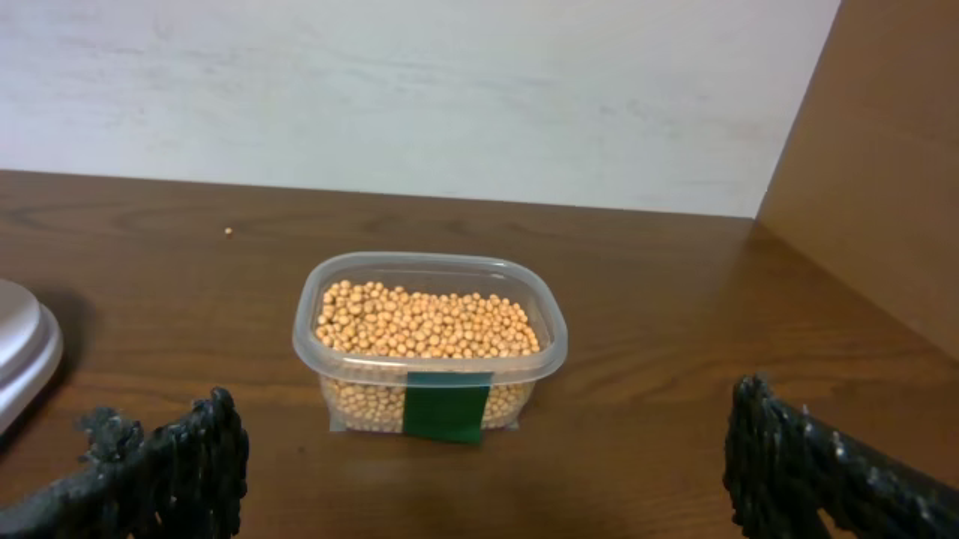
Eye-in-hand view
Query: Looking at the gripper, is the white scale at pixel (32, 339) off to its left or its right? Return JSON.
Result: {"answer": "left"}
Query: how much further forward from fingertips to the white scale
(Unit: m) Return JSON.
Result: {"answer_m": 0.164}
